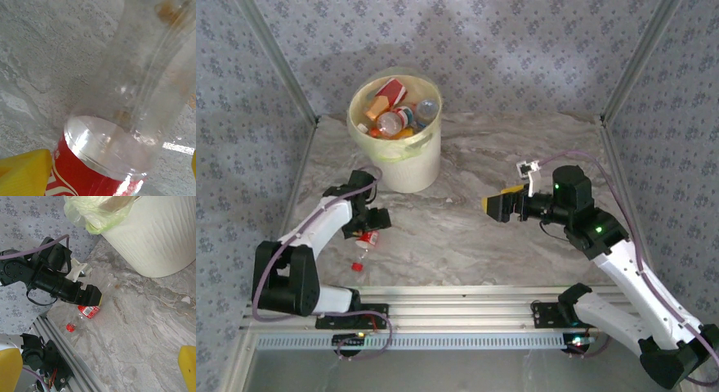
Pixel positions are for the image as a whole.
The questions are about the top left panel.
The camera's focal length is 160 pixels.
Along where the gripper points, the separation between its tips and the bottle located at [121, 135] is 1.4 inches.
